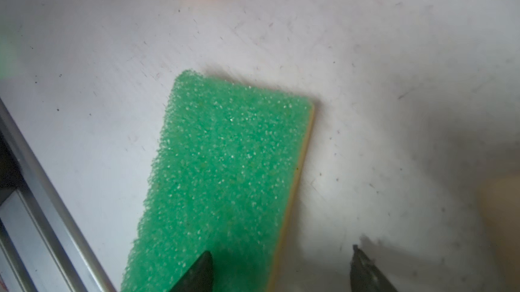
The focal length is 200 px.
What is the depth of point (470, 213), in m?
0.092
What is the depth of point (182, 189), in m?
0.095
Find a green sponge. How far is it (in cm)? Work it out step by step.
Location: (220, 185)
Edge pixels: (148, 192), (284, 226)
Size in the image = √((284 − 148)² + (226 − 192)²) = 140 px
Real size ≈ 6.8 cm
Distance = focal length × real size / size in the image = 200 × 6.8 / 140 = 9.7 cm
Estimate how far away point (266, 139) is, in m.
0.092
